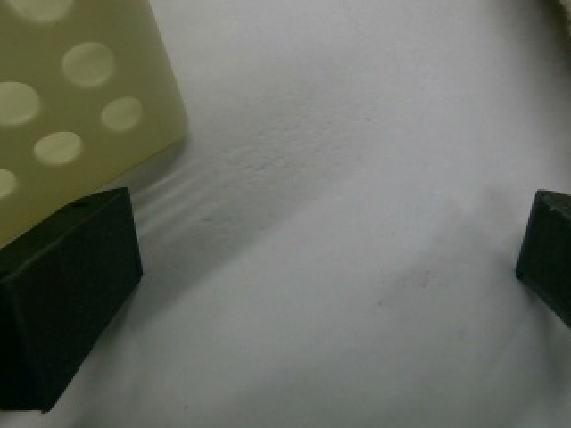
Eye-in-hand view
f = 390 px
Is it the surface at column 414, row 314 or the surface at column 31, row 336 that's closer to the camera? surface at column 31, row 336
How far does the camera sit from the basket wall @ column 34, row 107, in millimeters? 74
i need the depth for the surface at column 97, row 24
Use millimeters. 69
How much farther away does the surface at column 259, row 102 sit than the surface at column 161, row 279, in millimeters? 21
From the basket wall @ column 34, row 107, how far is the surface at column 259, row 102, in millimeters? 60
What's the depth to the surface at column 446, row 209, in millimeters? 102
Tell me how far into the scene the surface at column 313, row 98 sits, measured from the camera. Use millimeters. 118
